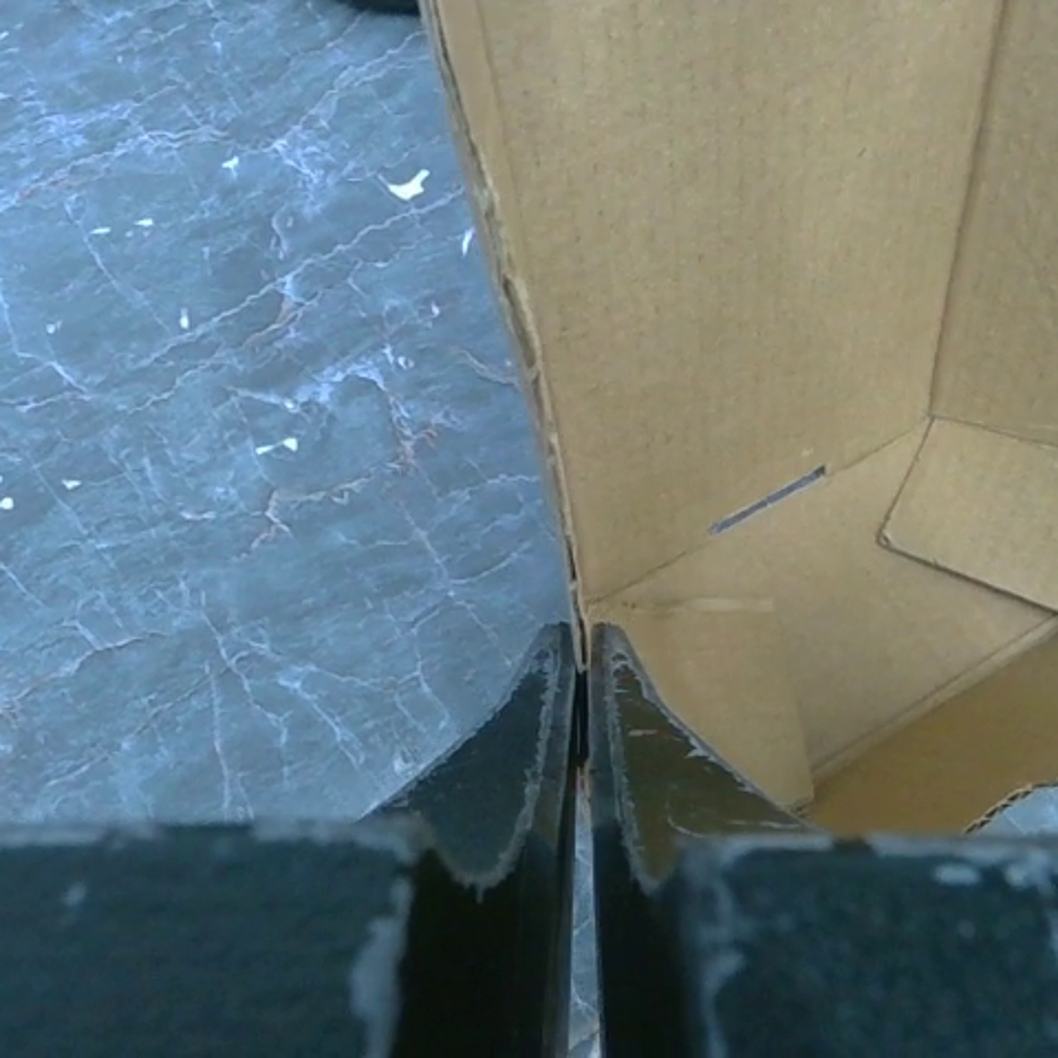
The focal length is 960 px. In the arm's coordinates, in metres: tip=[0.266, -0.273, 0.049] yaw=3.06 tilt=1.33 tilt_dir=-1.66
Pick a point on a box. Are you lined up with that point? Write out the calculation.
Box: pixel (1006, 292)
Where the gripper would land, going straight down: (582, 717)
Gap right in the picture ~ 0.083 m
Gap up in the picture ~ 0.075 m
Picture right, in the arm's axes = (cos(yaw), sin(yaw)) = (cos(3.06), sin(3.06)) = (-0.997, 0.082)
Picture up, in the arm's axes = (-sin(yaw), cos(yaw)) = (-0.082, -0.997)
Move = gap right * picture right + gap up * picture up = 0.083 * (-0.997, 0.082) + 0.075 * (-0.082, -0.997) = (-0.089, -0.068) m
Goal = tip + move = (0.266, -0.273) + (-0.089, -0.068) = (0.177, -0.341) m
Length of the move = sqrt((-0.089)**2 + (-0.068)**2) = 0.112 m
Lined up (within 0.02 m)? 0.112 >= 0.02, so no
